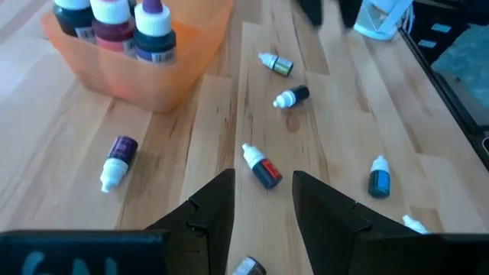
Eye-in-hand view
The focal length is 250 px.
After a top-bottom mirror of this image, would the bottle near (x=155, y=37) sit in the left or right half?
Left
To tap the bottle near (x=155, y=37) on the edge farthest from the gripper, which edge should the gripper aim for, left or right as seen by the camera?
Left
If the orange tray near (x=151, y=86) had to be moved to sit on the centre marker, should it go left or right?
Right
